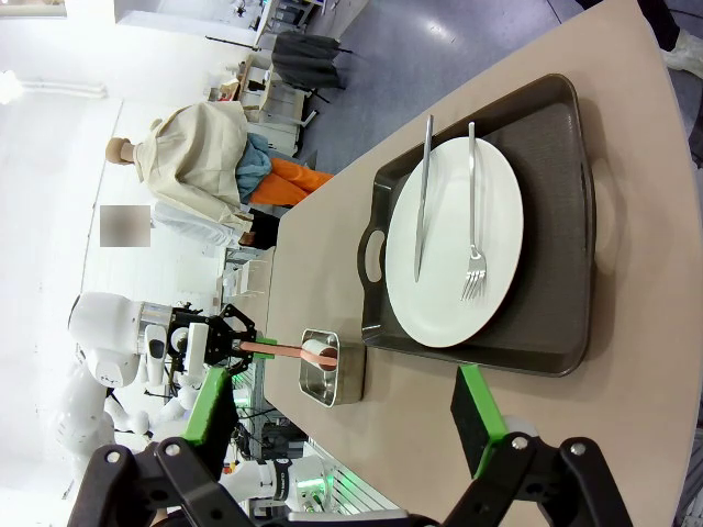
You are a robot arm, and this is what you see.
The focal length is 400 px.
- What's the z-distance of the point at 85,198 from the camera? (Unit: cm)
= 395.6
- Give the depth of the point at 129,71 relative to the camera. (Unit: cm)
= 394.1
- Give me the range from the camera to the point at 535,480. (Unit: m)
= 0.090
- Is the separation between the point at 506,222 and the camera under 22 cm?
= No.
